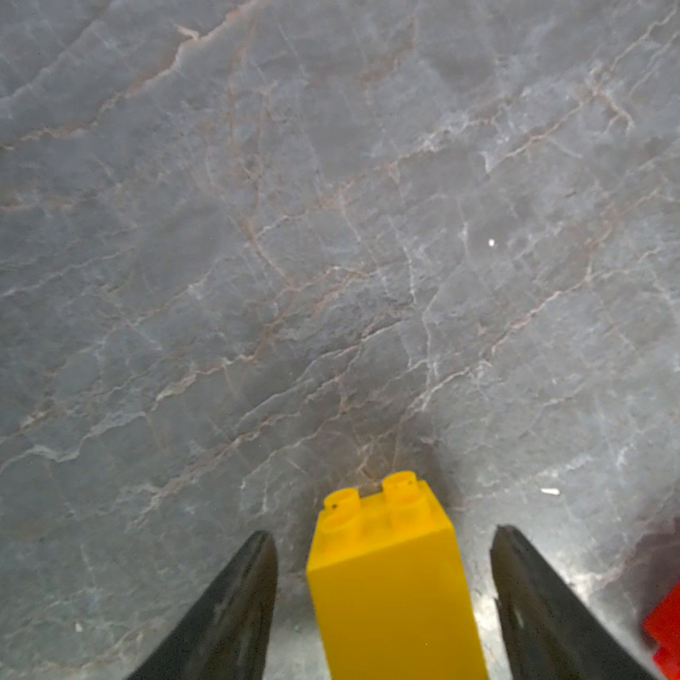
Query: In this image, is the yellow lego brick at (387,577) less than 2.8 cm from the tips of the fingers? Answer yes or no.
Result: yes
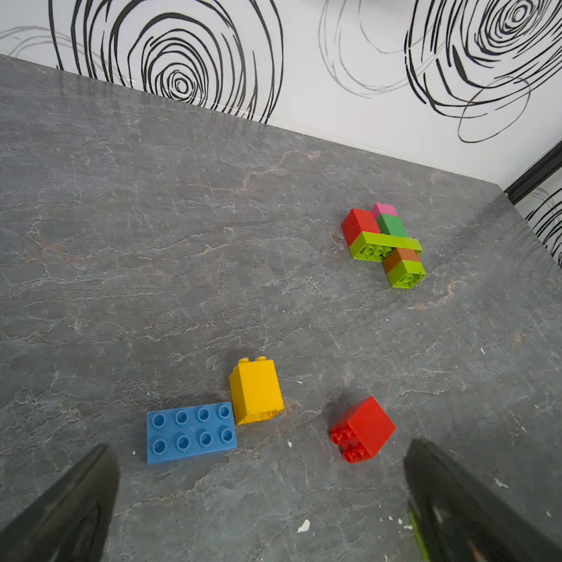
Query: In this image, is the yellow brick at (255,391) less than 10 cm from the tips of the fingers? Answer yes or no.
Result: no
